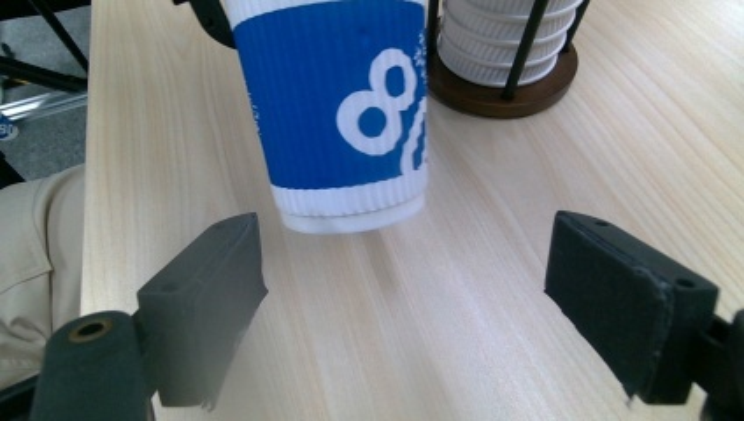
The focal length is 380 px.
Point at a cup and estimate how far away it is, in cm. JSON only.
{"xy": [332, 53], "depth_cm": 10.5}
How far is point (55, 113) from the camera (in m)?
1.193
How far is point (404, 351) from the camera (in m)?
0.177
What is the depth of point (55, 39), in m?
1.383
